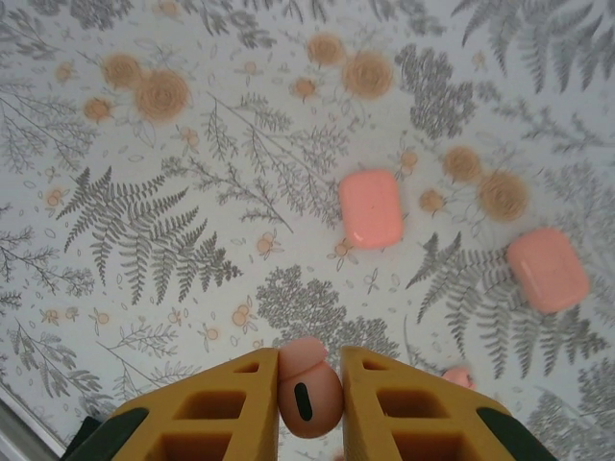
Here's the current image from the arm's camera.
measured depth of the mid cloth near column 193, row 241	0.303 m
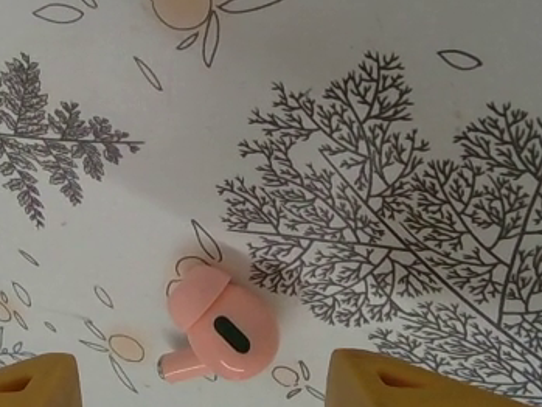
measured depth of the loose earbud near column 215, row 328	0.108 m
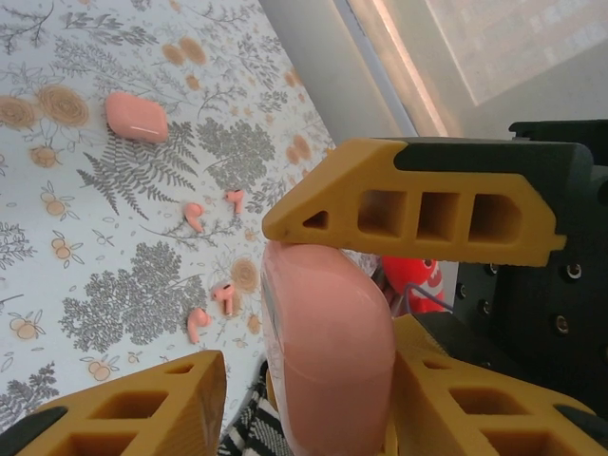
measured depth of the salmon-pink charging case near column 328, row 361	0.061 m
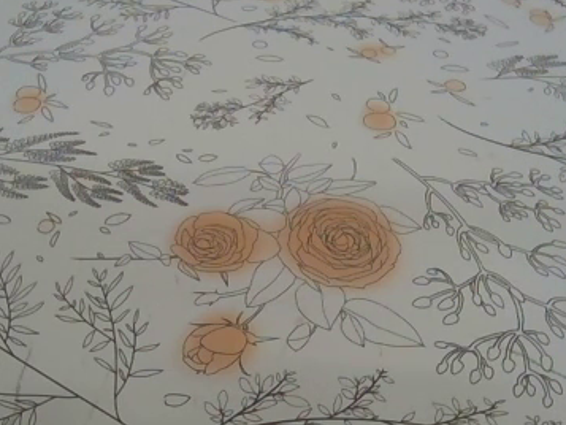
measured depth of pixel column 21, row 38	0.281 m
